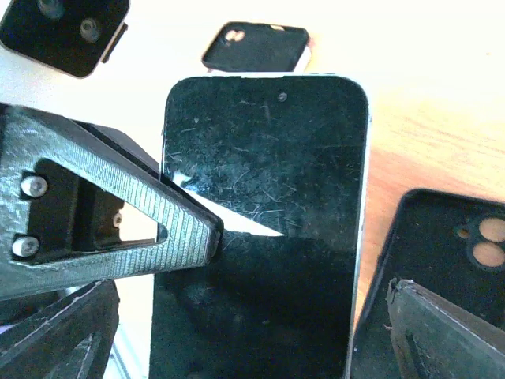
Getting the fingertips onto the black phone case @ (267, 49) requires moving 1 inch right, 2 inches up and 14 inches forward.
